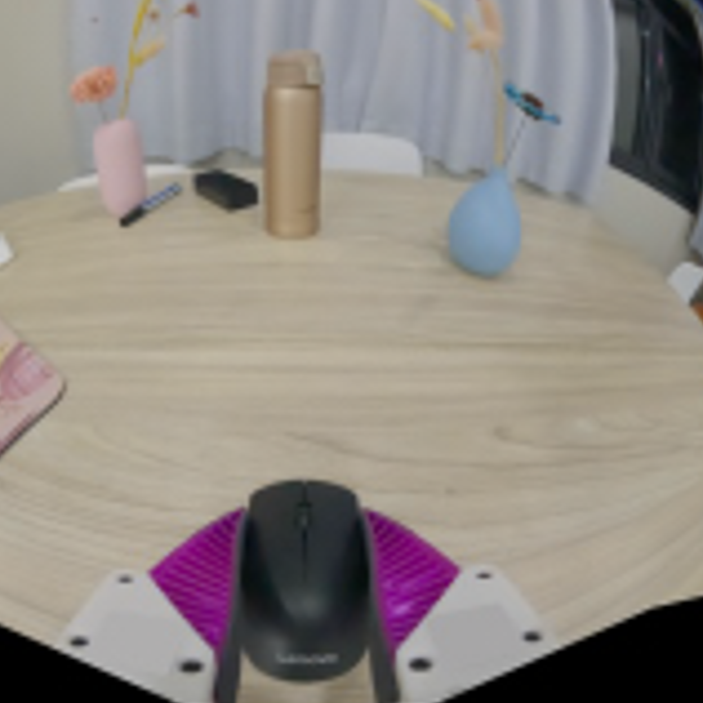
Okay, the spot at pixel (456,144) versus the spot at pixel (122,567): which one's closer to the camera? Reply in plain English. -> The spot at pixel (122,567) is in front.
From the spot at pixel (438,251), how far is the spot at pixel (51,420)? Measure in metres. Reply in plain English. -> It comes to 0.44 m.
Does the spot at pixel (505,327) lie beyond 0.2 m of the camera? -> yes
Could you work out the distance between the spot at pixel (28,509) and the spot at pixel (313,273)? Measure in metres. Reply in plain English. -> Just about 0.32 m.
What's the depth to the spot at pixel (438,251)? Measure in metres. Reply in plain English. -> I'd estimate 0.46 m.
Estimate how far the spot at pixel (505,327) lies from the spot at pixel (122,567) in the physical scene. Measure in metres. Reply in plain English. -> roughly 0.36 m
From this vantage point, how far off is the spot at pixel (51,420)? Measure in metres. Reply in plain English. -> I'd estimate 0.21 m.
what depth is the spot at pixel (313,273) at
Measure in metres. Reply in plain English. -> Roughly 0.38 m.
